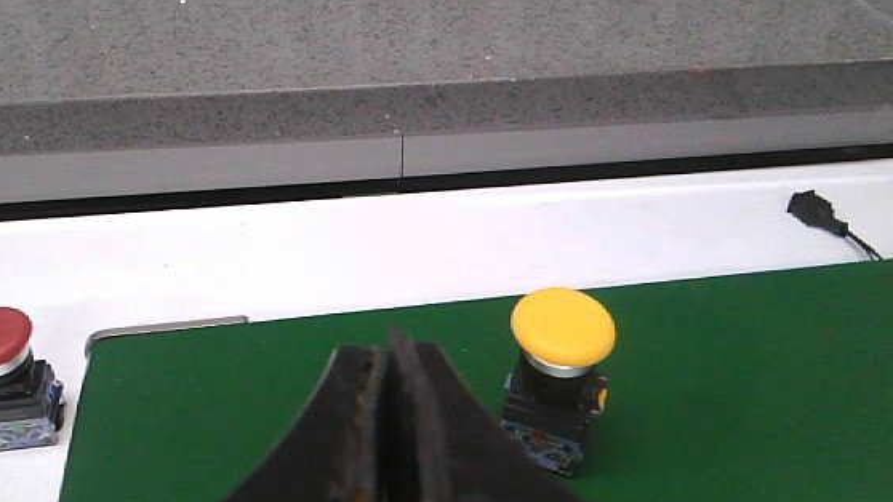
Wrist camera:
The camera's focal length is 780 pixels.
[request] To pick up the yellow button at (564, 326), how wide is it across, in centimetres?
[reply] approx. 4.0 centimetres
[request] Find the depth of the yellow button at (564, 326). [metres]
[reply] approx. 0.310 metres
